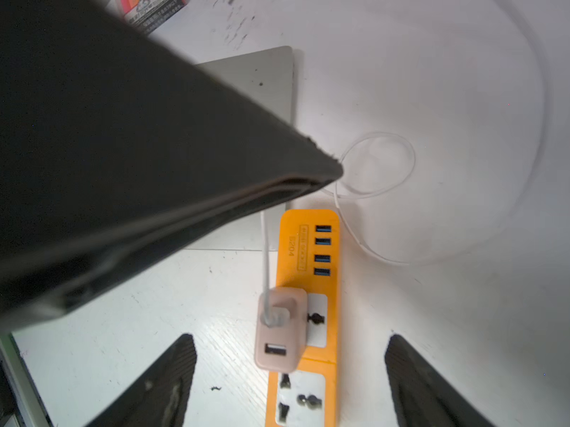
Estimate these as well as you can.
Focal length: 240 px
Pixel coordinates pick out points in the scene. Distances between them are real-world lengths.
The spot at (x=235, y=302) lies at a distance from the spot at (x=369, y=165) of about 0.179 m.
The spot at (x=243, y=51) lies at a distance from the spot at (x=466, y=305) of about 0.350 m.
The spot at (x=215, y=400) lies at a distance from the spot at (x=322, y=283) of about 0.145 m.
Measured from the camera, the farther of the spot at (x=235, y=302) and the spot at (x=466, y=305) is the spot at (x=235, y=302).
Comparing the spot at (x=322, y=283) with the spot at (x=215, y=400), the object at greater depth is the spot at (x=215, y=400).
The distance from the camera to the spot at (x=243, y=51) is 0.310 m.
